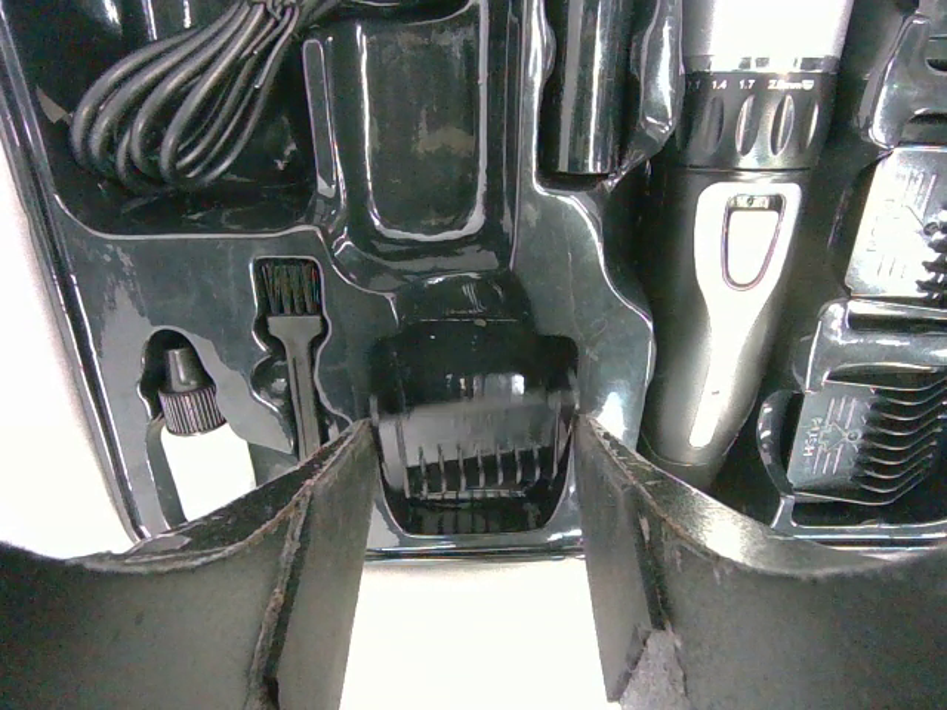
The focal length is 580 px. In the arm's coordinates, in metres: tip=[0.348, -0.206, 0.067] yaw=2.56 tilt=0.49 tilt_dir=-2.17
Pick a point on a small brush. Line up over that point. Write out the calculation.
Small brush: pixel (290, 280)
Going straight down, the gripper lands at: (475, 429)
Error right in the image ≈ -0.043 m
Error up in the image ≈ 0.039 m
Image right, in the arm's axes = (cos(yaw), sin(yaw)) = (cos(2.56), sin(2.56)) = (-0.836, 0.549)
Image up, in the arm's axes = (-sin(yaw), cos(yaw)) = (-0.549, -0.836)
Move = error right × image right + error up × image up = -0.043 × (-0.836, 0.549) + 0.039 × (-0.549, -0.836) = (0.015, -0.056) m
New position = tip + move = (0.348, -0.206) + (0.015, -0.056) = (0.363, -0.262) m
Length of the move = √(0.015² + (-0.056)²) = 0.058 m
Lined up before moving (within 0.02 m)? 0.058 ≥ 0.02, so no
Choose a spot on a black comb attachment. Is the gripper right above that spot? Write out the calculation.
Black comb attachment: pixel (873, 429)
Going straight down, the gripper lands at: (475, 429)
Error right in the image ≈ 0.114 m
Error up in the image ≈ -0.010 m
Image right, in the arm's axes = (cos(yaw), sin(yaw)) = (cos(2.56), sin(2.56)) = (-0.836, 0.549)
Image up, in the arm's axes = (-sin(yaw), cos(yaw)) = (-0.549, -0.836)
Move = error right × image right + error up × image up = 0.114 × (-0.836, 0.549) + (-0.010) × (-0.549, -0.836) = (-0.090, 0.071) m
New position = tip + move = (0.348, -0.206) + (-0.090, 0.071) = (0.258, -0.135) m
Length of the move = √((-0.090)² + 0.071²) = 0.115 m
Lined up (within 0.02 m)? 0.115 ≥ 0.02, so no
